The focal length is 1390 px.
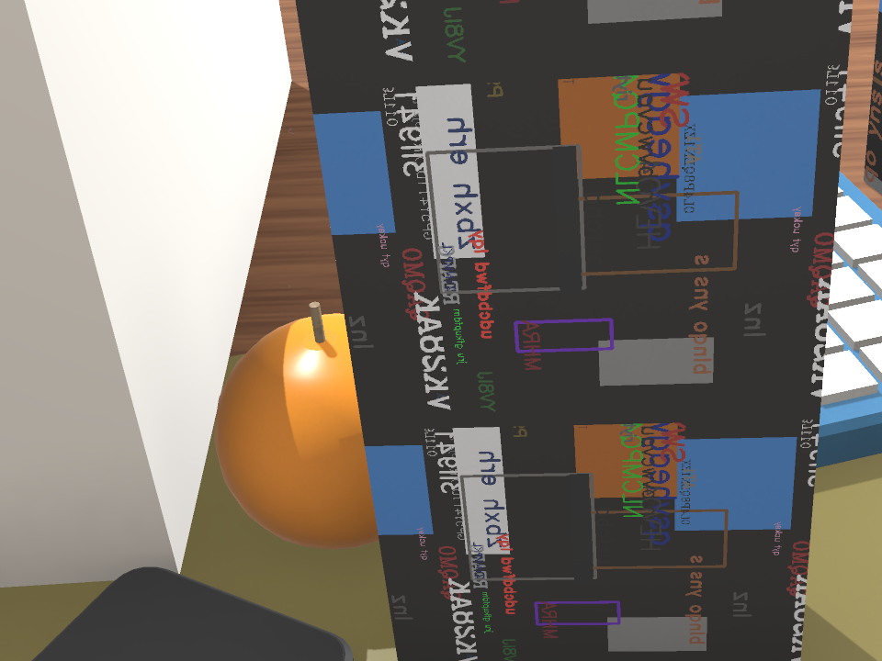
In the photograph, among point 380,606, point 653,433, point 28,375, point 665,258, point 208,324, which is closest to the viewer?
point 665,258

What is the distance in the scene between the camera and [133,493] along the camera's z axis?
0.33 metres

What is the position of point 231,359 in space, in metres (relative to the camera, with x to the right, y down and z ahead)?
(-0.064, 0.009, 0.426)

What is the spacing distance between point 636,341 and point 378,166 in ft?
0.18

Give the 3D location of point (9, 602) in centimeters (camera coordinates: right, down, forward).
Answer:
(-10.7, 6.8, 34.6)

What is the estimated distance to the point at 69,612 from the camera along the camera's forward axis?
341mm

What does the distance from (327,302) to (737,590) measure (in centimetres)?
20.3

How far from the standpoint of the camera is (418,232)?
0.24 m

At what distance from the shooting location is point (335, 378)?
12.68 inches

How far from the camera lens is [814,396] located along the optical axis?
0.25 m

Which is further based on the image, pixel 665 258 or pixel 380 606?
pixel 380 606

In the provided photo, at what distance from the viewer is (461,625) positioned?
0.957 ft

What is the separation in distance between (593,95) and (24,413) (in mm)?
165

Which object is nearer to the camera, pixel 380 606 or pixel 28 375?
pixel 28 375

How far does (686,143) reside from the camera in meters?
0.23

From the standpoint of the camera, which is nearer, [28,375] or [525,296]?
[525,296]

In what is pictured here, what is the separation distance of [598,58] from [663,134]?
0.056 feet

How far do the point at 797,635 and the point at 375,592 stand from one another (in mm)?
103

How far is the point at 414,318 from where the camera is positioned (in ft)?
0.81

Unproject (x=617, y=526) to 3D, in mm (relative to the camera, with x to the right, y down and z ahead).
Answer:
(35, 38, 273)

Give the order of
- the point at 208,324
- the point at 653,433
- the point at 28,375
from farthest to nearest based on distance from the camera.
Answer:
the point at 208,324, the point at 28,375, the point at 653,433

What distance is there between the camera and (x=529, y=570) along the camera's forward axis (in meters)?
0.28

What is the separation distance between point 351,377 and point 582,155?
0.11 m
